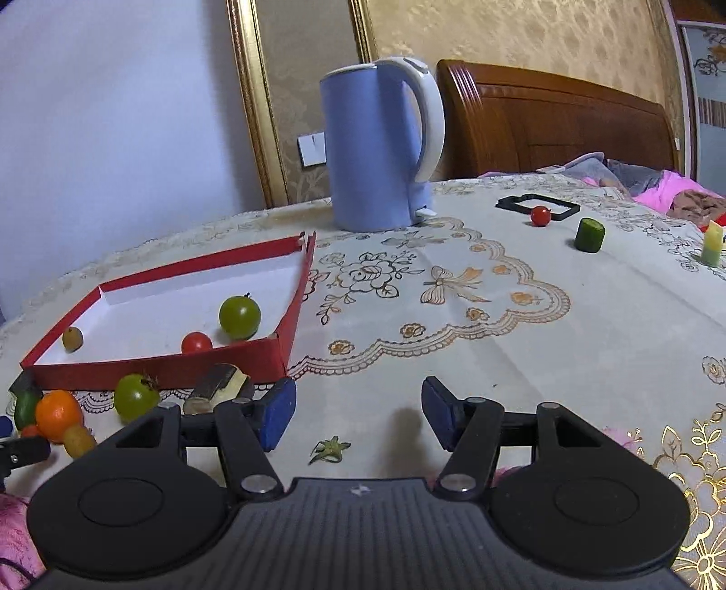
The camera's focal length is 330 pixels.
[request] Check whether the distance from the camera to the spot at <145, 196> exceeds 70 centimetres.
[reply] yep
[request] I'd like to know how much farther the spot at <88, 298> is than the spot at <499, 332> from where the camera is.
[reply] 12.4 centimetres
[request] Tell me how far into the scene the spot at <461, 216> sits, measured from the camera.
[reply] 45.3 centimetres
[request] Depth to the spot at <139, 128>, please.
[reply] 77.1 centimetres
